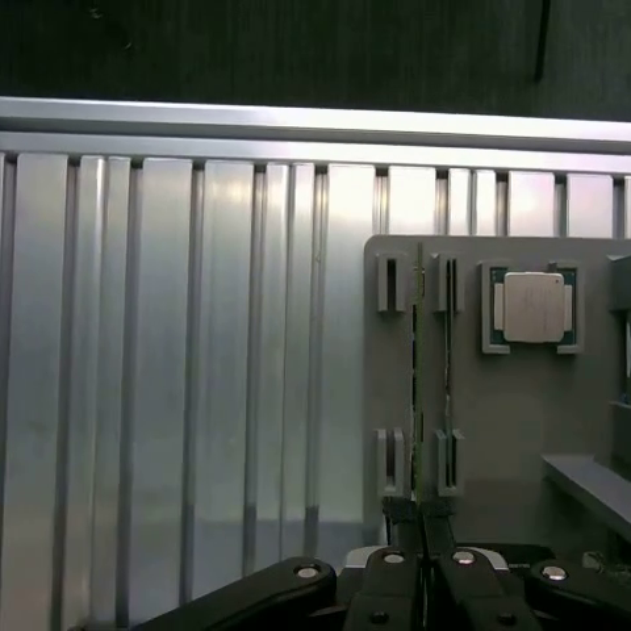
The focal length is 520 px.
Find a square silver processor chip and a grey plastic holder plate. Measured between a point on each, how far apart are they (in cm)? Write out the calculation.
Square silver processor chip: at (534, 295), depth ≈ 31.8 cm
Grey plastic holder plate: at (526, 404), depth ≈ 33.0 cm
Gap in the image plane ≈ 6.9 cm
Depth gap = 33.0 − 31.8 = 1.2 cm
Total distance = √(gap in the image plane² + depth gap²) = √(6.9² + 1.2²) = 7.0 cm
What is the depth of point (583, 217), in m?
0.344
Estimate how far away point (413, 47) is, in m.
1.213
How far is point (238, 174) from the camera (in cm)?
33.6
